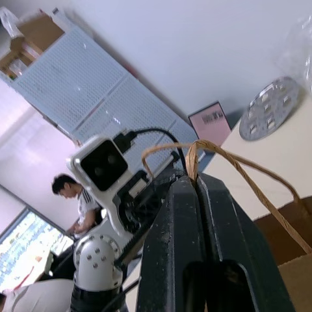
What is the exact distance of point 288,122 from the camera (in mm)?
575

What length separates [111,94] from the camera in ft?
4.207

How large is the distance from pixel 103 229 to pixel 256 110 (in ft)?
1.900

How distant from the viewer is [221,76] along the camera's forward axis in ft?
2.937

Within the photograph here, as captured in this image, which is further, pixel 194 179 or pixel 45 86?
pixel 45 86

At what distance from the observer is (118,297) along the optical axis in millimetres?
324

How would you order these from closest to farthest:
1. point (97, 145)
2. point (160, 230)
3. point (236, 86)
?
point (160, 230) < point (97, 145) < point (236, 86)

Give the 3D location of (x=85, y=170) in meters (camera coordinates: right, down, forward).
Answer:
(-0.068, 0.014, 0.254)

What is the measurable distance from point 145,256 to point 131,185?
0.199 m

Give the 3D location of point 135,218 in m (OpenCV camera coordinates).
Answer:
(-0.018, 0.058, 0.238)

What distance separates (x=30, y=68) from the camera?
121.1cm

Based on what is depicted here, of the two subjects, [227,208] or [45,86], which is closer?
[227,208]

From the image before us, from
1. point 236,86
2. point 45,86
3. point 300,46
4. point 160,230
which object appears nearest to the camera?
point 160,230

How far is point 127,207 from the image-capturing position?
0.255 metres

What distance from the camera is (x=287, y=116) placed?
23.68 inches

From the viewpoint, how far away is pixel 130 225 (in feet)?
0.837

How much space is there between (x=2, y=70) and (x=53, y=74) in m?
0.250

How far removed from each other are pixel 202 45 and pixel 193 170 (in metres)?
0.846

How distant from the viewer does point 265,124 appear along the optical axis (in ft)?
2.140

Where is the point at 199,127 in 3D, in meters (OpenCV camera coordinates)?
(0.184, -0.119, 1.084)

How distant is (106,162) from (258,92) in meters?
0.713

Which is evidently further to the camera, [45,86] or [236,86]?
[45,86]

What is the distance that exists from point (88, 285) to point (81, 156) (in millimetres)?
167
